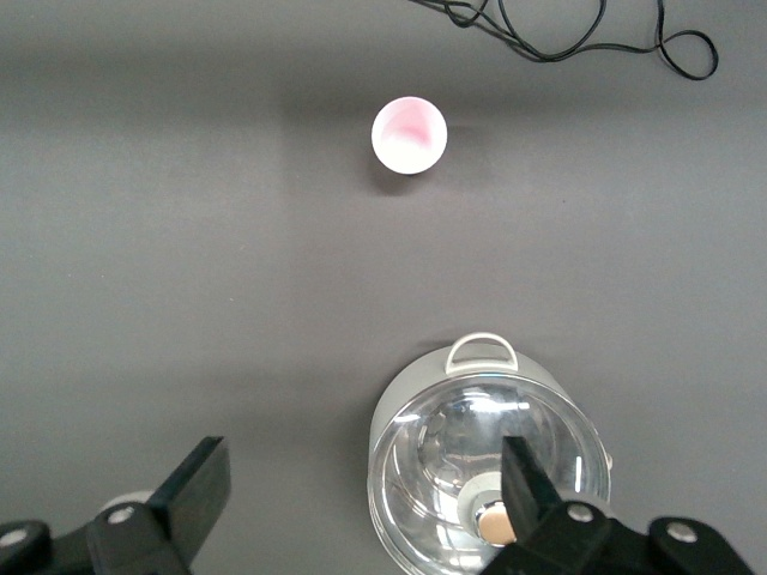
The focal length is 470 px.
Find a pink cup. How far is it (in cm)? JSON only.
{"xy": [409, 134], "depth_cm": 52.3}
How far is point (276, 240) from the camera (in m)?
0.569
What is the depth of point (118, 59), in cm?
55.1
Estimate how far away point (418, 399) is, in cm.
46.3
